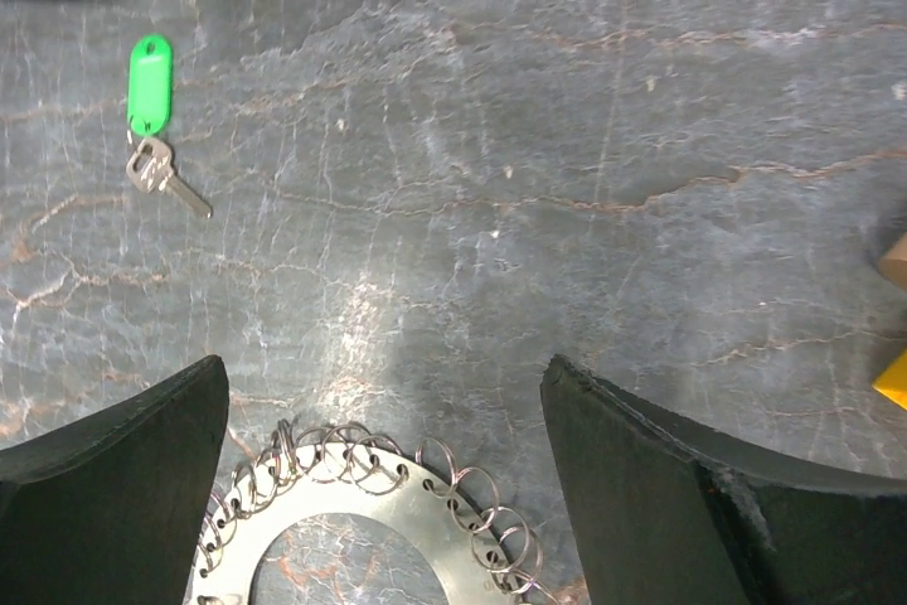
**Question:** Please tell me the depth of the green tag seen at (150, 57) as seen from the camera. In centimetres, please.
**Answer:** ~25.5 centimetres

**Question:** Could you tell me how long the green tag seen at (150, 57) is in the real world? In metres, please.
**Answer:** ~0.049 metres

